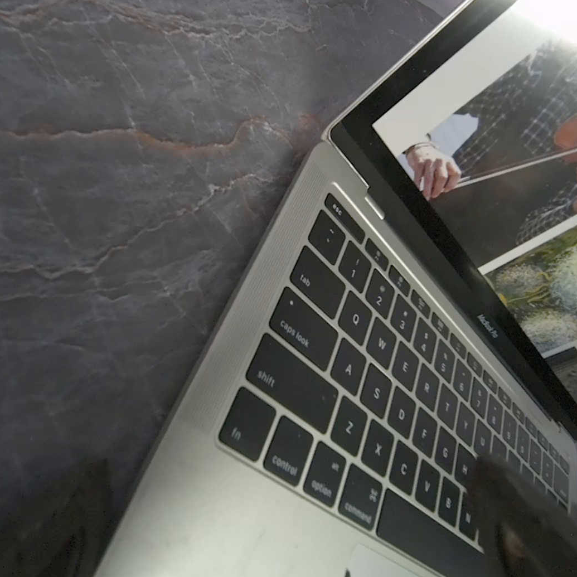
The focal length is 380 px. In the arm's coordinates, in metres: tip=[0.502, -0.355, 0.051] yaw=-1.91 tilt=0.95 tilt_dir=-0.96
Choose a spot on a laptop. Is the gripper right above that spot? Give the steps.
Laptop: at (233, 543)
Going straight down, the gripper lands at: (229, 461)
Gap right in the image: about 0.002 m
Gap up in the image: about -0.021 m
Image right, in the arm's axes = (cos(yaw), sin(yaw)) = (cos(-1.91), sin(-1.91)) = (-0.333, -0.943)
Image up, in the arm's axes = (-sin(yaw), cos(yaw)) = (0.943, -0.333)
Move = gap right * image right + gap up * image up = 0.002 * (-0.333, -0.943) + (-0.021) * (0.943, -0.333) = (-0.020, 0.005) m
New position = tip + move = (0.502, -0.355) + (-0.020, 0.005) = (0.482, -0.350) m
Length of the move = sqrt((-0.020)^2 + 0.005^2) = 0.021 m
Lined up (within 0.02 m)? 0.021 >= 0.02, so no
